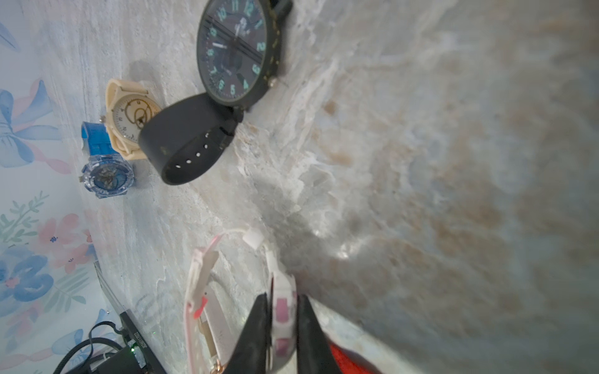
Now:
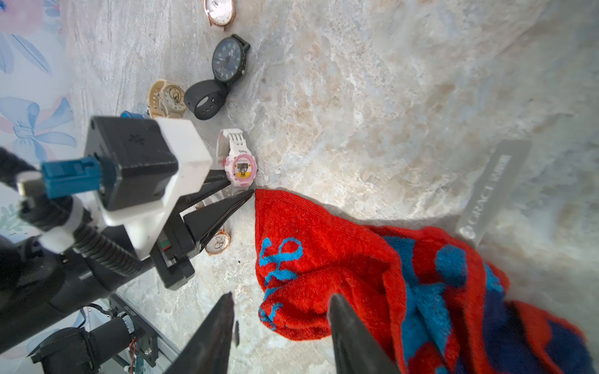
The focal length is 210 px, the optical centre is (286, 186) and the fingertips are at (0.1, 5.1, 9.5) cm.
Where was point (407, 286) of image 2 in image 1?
out of view
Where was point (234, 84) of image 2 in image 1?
[251, 108]
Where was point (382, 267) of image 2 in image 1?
out of view
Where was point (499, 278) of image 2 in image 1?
out of view
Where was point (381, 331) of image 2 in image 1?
out of view
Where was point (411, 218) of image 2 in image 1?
out of view
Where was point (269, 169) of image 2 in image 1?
[333, 308]
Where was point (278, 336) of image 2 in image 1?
out of view
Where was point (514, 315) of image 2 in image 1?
out of view
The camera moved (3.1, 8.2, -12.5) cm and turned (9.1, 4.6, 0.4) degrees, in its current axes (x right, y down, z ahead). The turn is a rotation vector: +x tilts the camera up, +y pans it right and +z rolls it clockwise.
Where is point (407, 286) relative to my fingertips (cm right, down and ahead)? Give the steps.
Match in image 1: out of view, so can't triangulate
Depth by eye ≈ 14.1 cm
Right of the camera ≈ 8.2 cm
Down from the camera ≈ 6.3 cm
Offset = (right, down, depth) - fingertips = (8.2, 6.3, 14.1) - (0.1, 5.1, 9.5) = (8.1, 1.2, 4.6) cm
Would the fingertips close on that exact spot? no
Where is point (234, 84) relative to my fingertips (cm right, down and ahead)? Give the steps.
Match in image 1: (251, 108)
Lens distortion: small, but non-square pixels can throw off triangulation
Depth by eye ≈ 22.3 cm
Right of the camera ≈ -5.5 cm
Down from the camera ≈ -10.2 cm
Offset = (right, down, depth) - fingertips = (-5.5, -10.2, 22.3) - (0.1, 5.1, 9.5) = (-5.6, -15.3, 12.8) cm
Would the fingertips close on that exact spot? no
